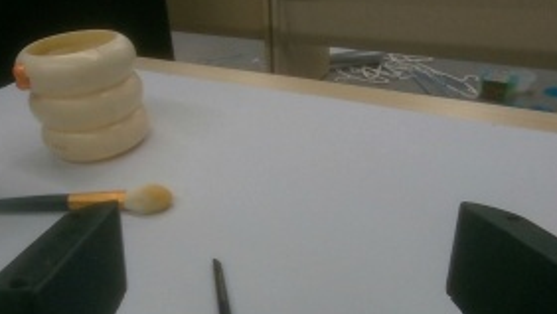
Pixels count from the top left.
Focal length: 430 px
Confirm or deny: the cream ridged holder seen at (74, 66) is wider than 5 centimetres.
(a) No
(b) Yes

b

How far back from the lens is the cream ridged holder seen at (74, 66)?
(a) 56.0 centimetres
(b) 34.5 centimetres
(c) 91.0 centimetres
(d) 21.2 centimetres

b

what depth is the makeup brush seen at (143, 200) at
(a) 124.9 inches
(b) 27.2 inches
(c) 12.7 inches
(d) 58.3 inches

c

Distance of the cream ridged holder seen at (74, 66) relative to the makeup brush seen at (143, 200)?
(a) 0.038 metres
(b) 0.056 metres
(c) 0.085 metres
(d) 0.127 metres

d

